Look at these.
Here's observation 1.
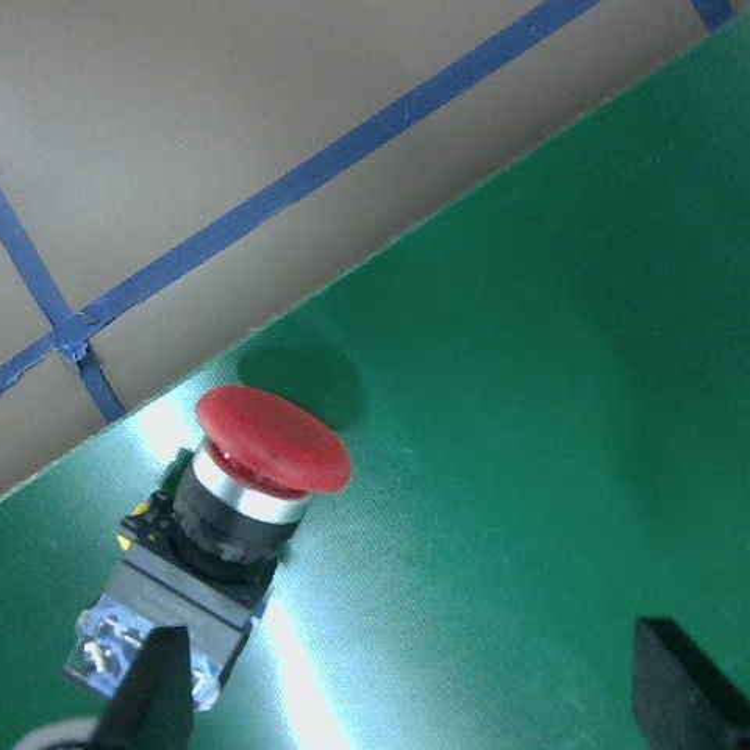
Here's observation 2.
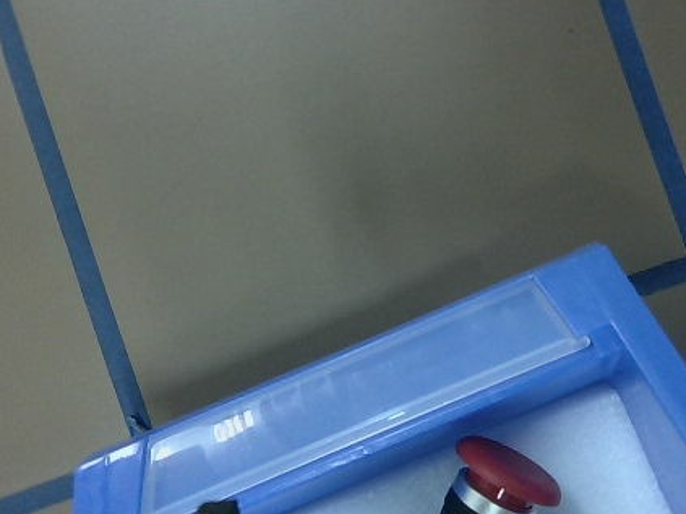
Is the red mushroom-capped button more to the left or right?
right
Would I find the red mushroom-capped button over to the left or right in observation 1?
left
